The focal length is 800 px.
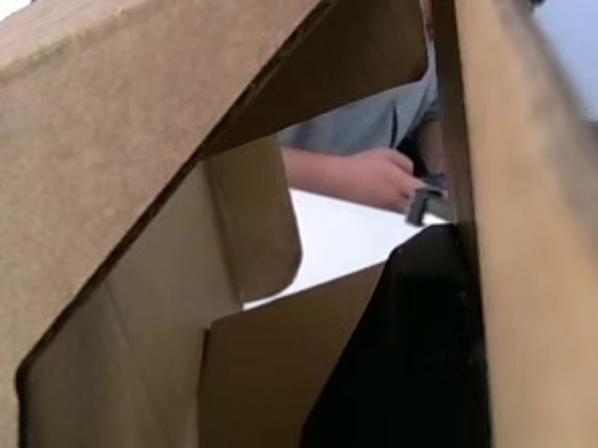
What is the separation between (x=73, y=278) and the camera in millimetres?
57

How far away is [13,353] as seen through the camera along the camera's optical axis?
0.059 metres

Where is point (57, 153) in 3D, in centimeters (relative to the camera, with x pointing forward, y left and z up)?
(5.6, 1.6, 0.5)

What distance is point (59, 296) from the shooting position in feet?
0.187

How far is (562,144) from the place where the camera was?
5.4 cm

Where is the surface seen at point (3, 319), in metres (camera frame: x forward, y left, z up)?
(0.058, 0.020, -0.007)

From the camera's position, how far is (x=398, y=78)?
10.7 cm

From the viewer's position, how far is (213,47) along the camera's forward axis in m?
0.055

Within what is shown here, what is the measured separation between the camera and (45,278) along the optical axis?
2.25 inches

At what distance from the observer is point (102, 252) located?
56 millimetres

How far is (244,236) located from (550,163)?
0.112 m

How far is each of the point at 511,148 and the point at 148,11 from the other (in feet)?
0.089

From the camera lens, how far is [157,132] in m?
0.055

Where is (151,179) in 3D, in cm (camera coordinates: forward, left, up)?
(5.5, 1.0, 0.3)

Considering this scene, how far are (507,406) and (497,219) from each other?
13 mm
